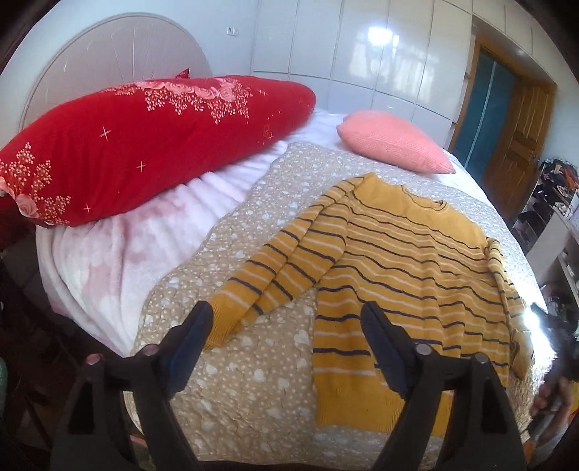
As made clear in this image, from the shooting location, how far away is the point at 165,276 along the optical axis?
0.257 meters

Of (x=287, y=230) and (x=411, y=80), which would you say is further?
(x=411, y=80)

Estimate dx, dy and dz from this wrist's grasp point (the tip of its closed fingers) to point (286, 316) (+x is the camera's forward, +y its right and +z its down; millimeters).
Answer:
(113, 0, 49)

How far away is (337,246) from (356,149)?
0.478 m

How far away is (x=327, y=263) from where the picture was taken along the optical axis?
0.973ft

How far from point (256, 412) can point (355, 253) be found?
0.254 metres

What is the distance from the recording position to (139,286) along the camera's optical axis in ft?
0.796

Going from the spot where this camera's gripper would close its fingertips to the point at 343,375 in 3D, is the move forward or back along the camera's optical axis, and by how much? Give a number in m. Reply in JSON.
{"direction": "forward", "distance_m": 0.057}

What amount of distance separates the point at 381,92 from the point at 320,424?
2322 mm

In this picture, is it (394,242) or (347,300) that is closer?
(347,300)

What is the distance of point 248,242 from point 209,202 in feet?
0.439

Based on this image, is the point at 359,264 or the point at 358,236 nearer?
the point at 359,264

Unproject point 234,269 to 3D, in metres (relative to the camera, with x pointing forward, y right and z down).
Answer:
(0.288, -0.069, 0.035)

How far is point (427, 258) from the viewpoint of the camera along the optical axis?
32.9 centimetres

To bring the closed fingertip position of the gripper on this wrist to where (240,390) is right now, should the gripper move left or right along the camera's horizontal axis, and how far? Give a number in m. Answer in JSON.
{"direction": "left", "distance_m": 0.045}

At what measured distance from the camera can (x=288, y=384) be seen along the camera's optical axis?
0.189 metres

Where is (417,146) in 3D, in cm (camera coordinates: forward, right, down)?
(56.4, 41.1, -30.3)

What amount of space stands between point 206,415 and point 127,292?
0.596 ft

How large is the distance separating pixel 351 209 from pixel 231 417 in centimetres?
38.7

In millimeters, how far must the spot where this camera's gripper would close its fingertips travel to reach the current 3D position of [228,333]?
122

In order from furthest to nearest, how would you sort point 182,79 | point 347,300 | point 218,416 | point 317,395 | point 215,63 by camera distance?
1. point 215,63
2. point 182,79
3. point 347,300
4. point 317,395
5. point 218,416

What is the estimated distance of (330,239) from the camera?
0.323 metres

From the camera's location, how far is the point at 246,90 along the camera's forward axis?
46.1 cm

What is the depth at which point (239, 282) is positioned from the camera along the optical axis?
0.766 feet

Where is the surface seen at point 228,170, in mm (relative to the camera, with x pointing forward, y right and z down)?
(503, -139, -174)

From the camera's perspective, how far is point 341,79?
5.440ft

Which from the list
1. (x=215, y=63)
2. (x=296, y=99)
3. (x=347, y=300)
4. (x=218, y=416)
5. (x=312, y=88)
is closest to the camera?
(x=218, y=416)
